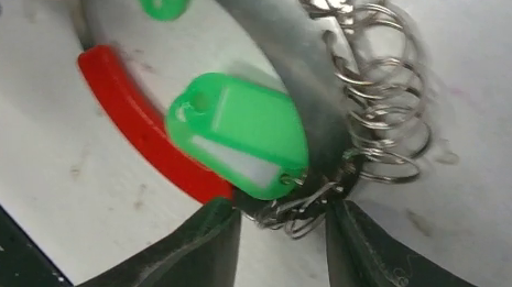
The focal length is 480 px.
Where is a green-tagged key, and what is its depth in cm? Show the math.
Position in the image: (233, 127)
Edges: (185, 90), (304, 169)
Apparent size = √((304 - 185)² + (169 - 90)²) = 143 px
Physical size ≈ 4.7 cm
Distance = focal length × physical size / apparent size = 480 × 4.7 / 143 = 15.8 cm
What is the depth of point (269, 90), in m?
0.150
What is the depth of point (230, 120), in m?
0.151
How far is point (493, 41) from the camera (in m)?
0.125
